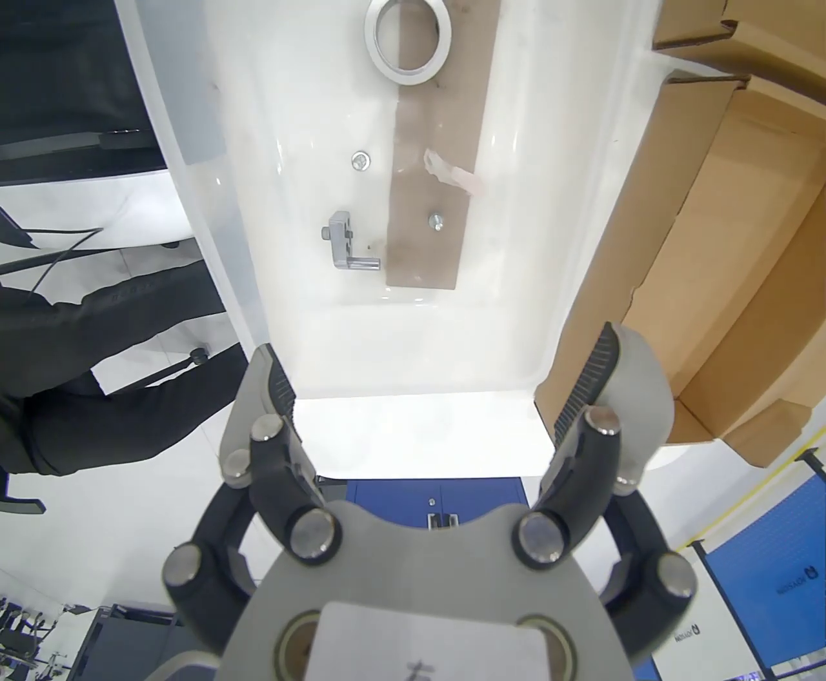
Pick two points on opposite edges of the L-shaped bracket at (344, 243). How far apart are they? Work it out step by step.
True size: about 4.5 cm
Opposite edges: (329, 221), (362, 270)
Apparent size = sqrt((362 - 329)^2 + (270 - 221)^2) = 59 px
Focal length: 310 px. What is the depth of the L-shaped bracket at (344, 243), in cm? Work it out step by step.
Depth = focal length * true size / apparent size = 310 * 4.5 / 59 = 23.6 cm
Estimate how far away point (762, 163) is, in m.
0.232
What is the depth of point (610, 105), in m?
0.210
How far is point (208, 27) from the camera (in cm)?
16.3
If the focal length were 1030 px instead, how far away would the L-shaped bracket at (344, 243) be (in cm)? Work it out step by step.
Depth = focal length * true size / apparent size = 1030 * 4.5 / 59 = 78.6 cm
